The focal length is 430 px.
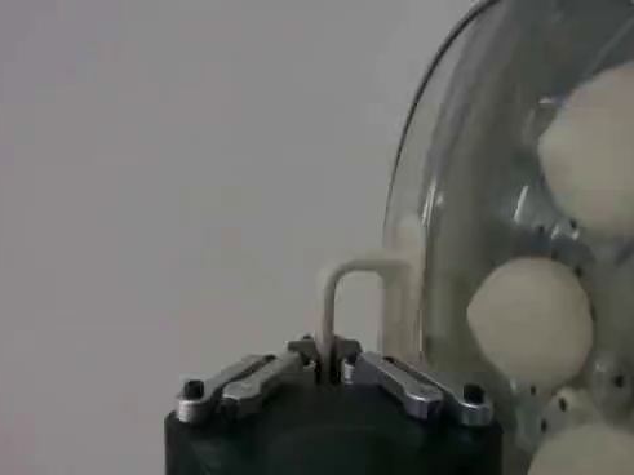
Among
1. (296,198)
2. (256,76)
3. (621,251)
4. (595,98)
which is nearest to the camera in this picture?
(595,98)

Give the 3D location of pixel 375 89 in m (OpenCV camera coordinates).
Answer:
(0.061, -0.156, 0.452)

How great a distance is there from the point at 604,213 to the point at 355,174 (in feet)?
1.026

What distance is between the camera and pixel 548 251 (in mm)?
264

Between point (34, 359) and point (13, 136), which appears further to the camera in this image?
point (34, 359)

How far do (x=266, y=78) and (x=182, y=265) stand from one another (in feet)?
0.754

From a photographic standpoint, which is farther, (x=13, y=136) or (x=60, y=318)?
(x=60, y=318)

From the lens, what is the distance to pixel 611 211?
18.4cm

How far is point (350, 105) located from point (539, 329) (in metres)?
0.308

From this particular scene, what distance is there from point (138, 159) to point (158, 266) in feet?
0.406

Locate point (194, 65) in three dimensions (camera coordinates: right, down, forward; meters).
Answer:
(-0.127, -0.178, 0.435)

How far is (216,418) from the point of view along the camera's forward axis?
0.119 metres

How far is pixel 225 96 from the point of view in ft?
1.460

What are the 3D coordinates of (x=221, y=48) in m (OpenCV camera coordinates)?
(-0.098, -0.194, 0.432)

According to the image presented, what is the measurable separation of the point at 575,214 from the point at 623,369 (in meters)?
0.080

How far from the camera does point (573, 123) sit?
18.7 centimetres

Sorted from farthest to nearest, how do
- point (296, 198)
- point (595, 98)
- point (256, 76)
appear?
point (296, 198) > point (256, 76) > point (595, 98)

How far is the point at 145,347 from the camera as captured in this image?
1.662ft

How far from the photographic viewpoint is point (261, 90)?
44.6 centimetres

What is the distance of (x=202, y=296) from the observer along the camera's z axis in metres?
0.500

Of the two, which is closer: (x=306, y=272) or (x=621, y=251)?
(x=621, y=251)

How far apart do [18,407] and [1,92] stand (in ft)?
1.231

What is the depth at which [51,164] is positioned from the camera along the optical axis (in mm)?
452
